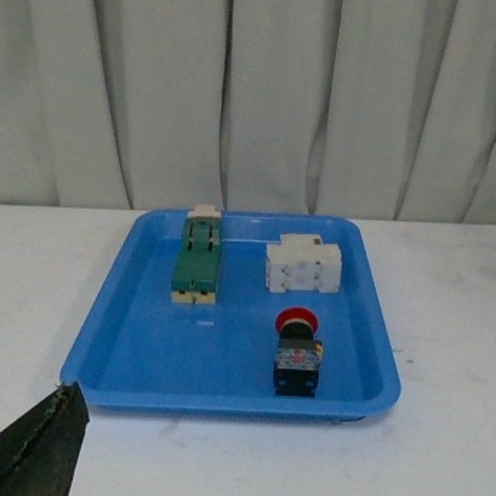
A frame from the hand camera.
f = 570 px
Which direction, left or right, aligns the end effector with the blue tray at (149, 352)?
left
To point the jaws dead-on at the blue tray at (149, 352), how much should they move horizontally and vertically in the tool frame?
left by 10.3 centimetres / down by 24.8 centimetres
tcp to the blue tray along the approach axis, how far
approx. 32.9 centimetres
